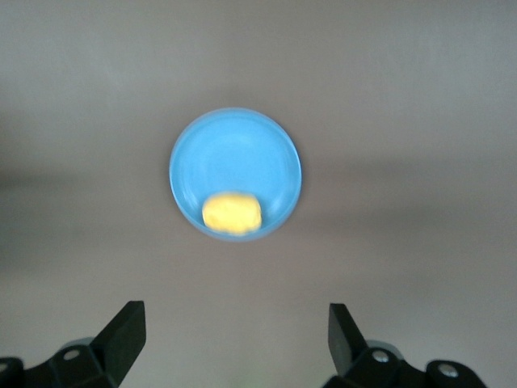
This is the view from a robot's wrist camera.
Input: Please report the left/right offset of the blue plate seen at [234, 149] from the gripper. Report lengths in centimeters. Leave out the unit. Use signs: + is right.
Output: -2.5
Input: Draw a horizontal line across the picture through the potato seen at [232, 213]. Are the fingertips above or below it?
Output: below
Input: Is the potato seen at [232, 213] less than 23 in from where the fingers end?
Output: yes
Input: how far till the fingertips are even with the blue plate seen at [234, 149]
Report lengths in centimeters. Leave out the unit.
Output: 32.7
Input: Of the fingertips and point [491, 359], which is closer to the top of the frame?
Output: the fingertips
